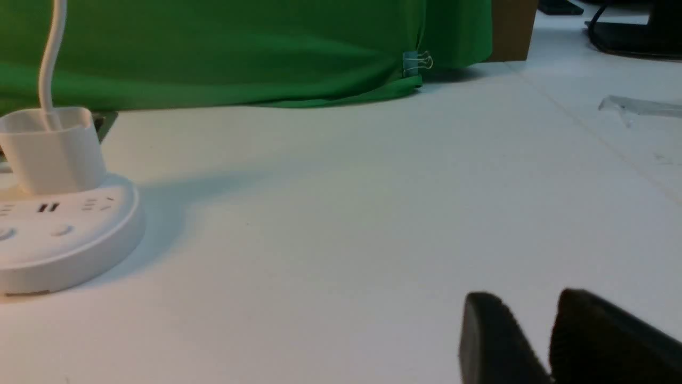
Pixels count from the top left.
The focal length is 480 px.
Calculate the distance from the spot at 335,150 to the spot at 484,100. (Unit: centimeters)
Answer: Estimated: 23.5 cm.
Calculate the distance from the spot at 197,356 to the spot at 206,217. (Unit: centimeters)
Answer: Estimated: 14.7 cm.
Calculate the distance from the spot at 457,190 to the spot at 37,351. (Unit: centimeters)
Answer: Estimated: 34.9 cm.
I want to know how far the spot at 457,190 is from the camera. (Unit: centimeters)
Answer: Depth: 45.2 cm.
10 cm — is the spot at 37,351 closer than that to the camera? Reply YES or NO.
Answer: NO.
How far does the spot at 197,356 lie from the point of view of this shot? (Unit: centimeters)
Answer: Roughly 29.9 cm.
